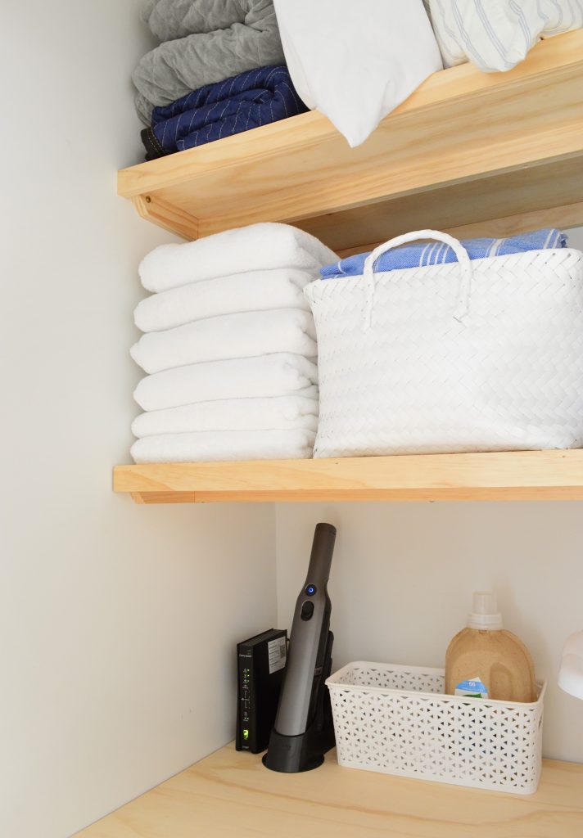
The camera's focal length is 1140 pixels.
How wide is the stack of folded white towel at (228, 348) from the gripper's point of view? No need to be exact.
0.3 metres.

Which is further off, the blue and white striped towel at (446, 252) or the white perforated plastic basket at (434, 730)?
The white perforated plastic basket.

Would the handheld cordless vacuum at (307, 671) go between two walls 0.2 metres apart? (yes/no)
Yes.

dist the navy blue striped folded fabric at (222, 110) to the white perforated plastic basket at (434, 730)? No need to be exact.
1.0 metres.

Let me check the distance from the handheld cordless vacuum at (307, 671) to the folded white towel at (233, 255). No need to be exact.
0.7 metres.

